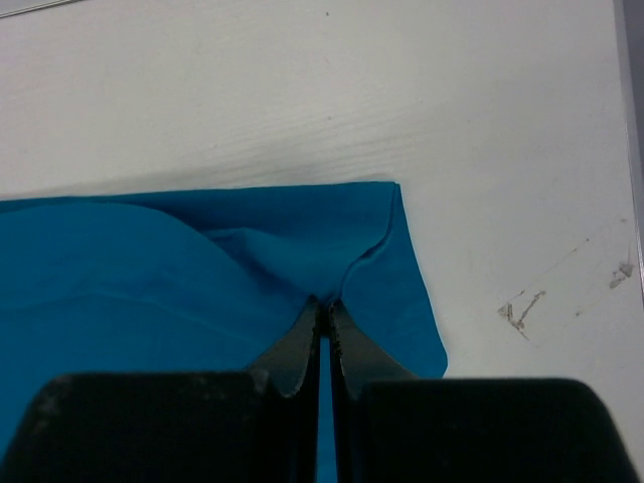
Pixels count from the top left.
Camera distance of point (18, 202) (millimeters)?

Point (18, 202) sits about 237 mm away.

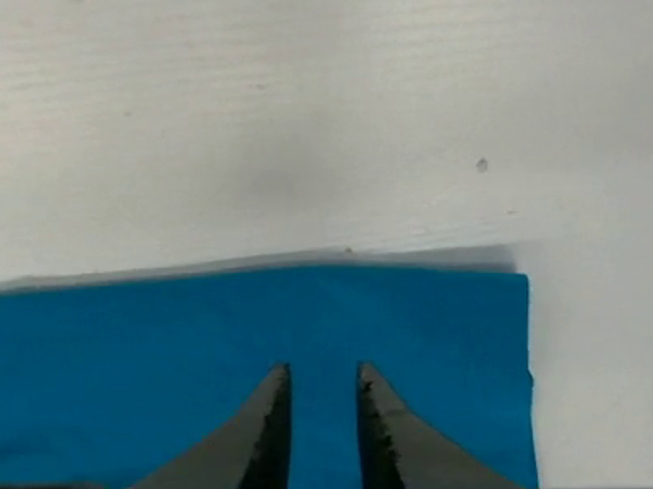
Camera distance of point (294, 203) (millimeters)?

Point (294, 203) sits about 219 mm away.

